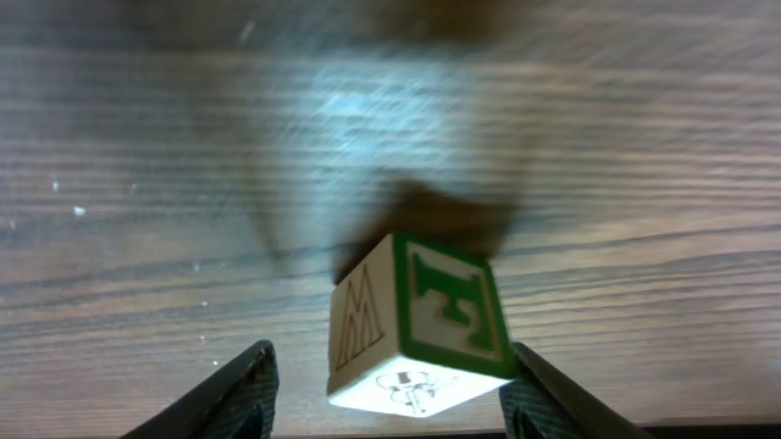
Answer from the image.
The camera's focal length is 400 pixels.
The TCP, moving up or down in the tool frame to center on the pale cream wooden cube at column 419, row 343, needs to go 2 centimeters up.
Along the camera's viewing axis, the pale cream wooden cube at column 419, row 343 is 7 centimeters out.
